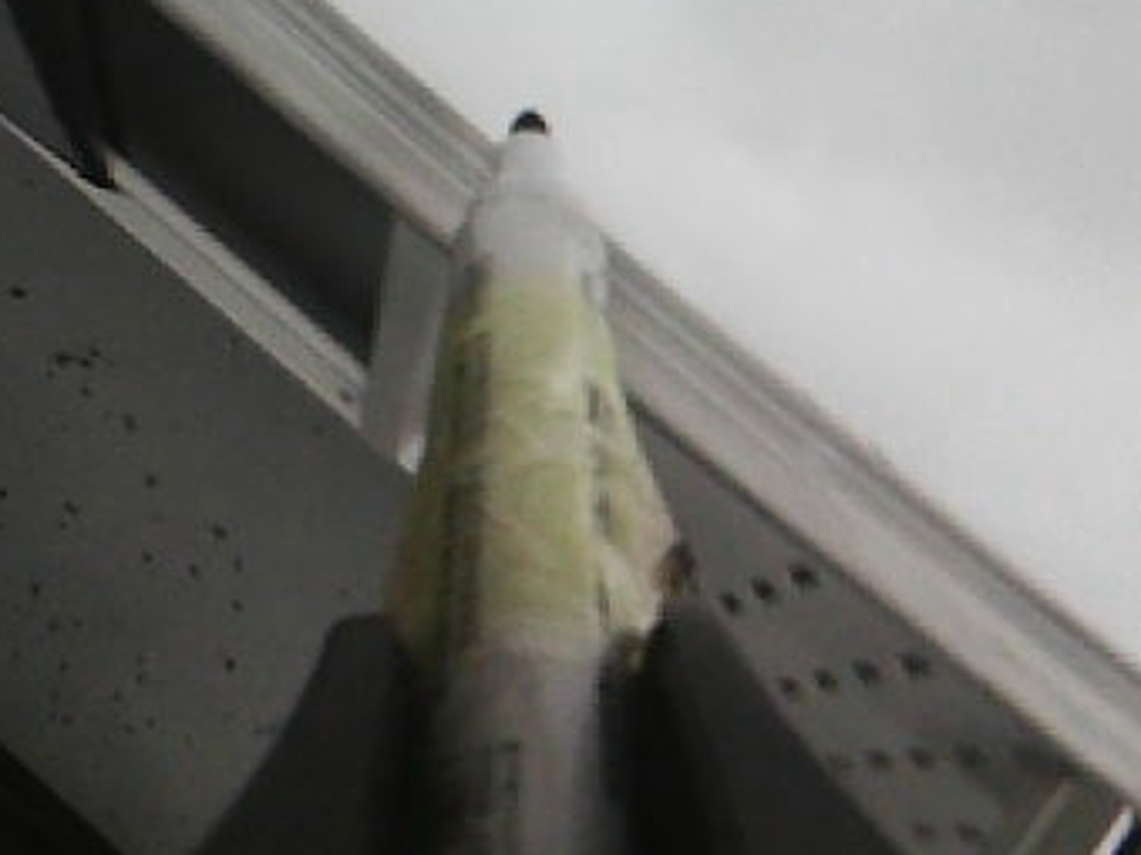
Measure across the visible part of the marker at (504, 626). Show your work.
Real span ≈ 1.8 cm
Edges: (393, 618), (642, 636)
Span in the image = sqrt((642 - 393)^2 + (636 - 618)^2) = 250 px
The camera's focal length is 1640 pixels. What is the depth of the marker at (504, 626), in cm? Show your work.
Distance from the camera = focal length * real span / span in the image = 1640 * 1.8 / 250 = 11.8 cm
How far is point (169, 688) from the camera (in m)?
1.034
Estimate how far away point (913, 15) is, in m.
0.224
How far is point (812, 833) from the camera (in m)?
0.084
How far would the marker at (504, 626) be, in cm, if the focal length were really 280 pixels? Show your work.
Distance from the camera = focal length * real span / span in the image = 280 * 1.8 / 250 = 2.0 cm
